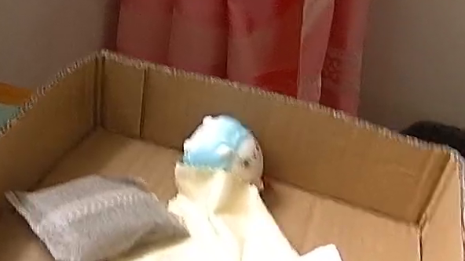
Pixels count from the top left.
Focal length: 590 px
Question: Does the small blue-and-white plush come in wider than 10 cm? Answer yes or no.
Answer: No.

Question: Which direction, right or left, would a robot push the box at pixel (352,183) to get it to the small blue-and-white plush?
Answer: Left.

